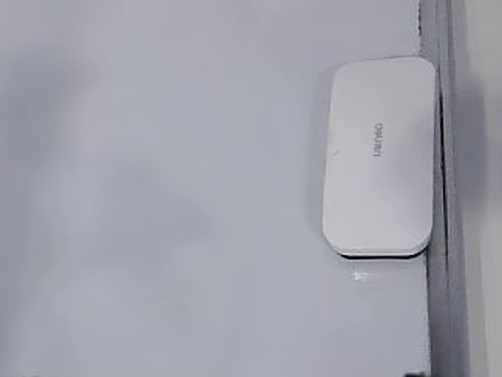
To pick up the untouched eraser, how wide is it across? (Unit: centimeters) Close to 6.3 cm.
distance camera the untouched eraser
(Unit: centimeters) The camera is 44.1 cm from the untouched eraser.
